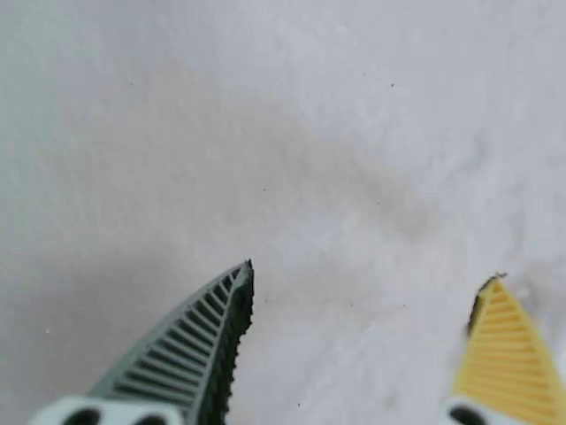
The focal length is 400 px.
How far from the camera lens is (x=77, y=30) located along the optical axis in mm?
169

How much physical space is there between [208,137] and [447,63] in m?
0.10

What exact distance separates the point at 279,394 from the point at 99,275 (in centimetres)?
8.8

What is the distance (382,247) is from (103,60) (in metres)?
0.14

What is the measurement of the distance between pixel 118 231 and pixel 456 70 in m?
0.15

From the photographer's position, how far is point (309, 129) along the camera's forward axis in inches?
6.32

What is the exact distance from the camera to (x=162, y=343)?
93 millimetres

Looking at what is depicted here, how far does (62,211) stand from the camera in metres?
0.17

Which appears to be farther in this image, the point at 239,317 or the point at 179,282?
the point at 179,282

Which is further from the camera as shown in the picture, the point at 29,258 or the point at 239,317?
the point at 29,258

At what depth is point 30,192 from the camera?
0.556 ft

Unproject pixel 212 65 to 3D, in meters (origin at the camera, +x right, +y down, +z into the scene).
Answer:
(-0.029, -0.061, 0.164)

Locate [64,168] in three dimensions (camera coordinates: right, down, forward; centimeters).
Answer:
(-9.3, -1.9, 16.9)

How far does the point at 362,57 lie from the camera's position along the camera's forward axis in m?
0.16

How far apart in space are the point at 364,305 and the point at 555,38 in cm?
12.8

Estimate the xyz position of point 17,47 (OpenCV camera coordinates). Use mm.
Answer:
(-115, -72, 171)

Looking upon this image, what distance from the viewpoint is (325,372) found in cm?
15.9

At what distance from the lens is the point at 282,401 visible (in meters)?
0.16

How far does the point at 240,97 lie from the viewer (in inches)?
6.42

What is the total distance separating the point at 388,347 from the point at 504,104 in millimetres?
105

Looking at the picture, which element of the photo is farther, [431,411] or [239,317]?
[431,411]
